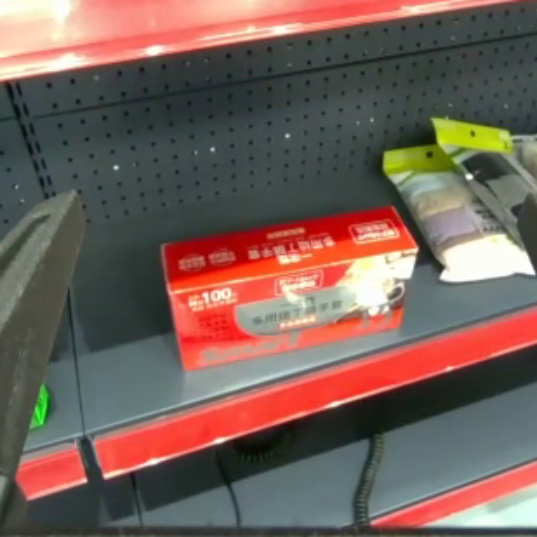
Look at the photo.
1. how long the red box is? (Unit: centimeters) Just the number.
23.2
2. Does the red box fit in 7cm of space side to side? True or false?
false
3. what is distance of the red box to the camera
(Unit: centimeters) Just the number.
52.8
